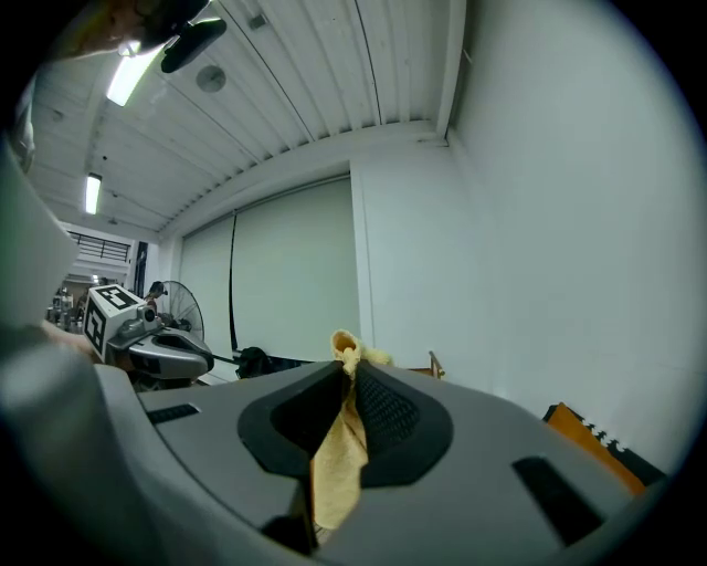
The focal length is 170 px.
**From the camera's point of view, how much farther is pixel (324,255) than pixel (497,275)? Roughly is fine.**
0.7 m

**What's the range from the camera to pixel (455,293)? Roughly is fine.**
1.2 m

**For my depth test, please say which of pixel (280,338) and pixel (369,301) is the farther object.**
Pixel (280,338)

